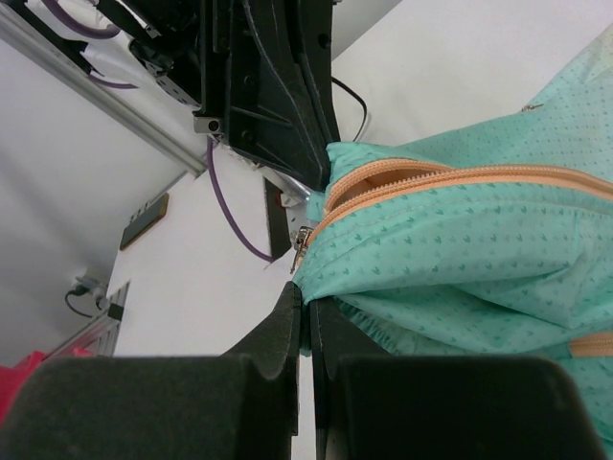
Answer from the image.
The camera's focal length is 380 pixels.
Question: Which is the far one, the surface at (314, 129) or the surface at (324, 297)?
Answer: My answer is the surface at (314, 129).

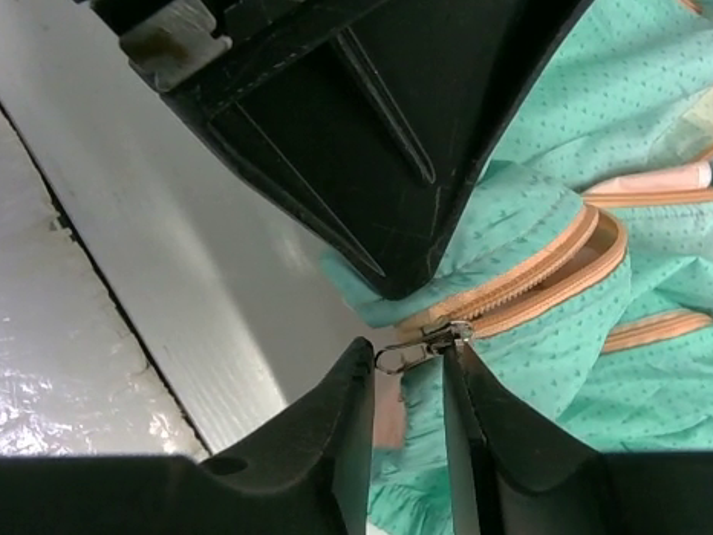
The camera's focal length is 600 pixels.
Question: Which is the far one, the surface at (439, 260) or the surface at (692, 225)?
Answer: My answer is the surface at (692, 225).

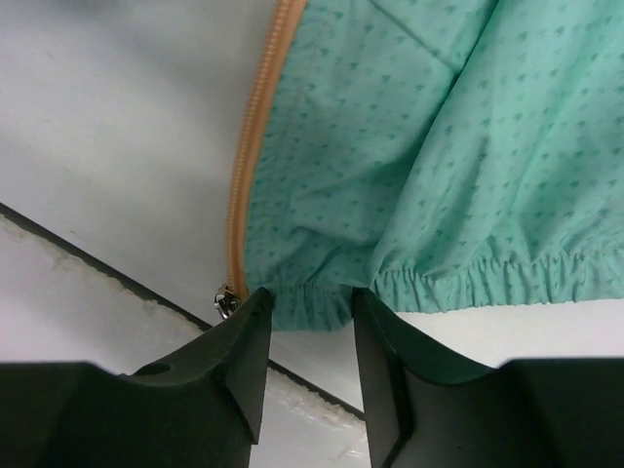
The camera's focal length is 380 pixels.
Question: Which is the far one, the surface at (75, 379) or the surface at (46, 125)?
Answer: My answer is the surface at (46, 125).

